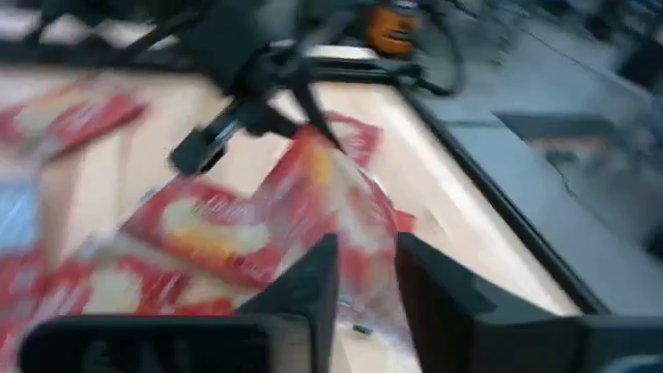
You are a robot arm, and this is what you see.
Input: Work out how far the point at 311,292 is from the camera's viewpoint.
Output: ~0.07 metres
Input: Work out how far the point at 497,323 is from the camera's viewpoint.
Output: ~0.05 metres
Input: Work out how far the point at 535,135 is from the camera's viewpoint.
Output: ~2.59 metres
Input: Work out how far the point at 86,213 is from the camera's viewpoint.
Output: ~0.34 metres
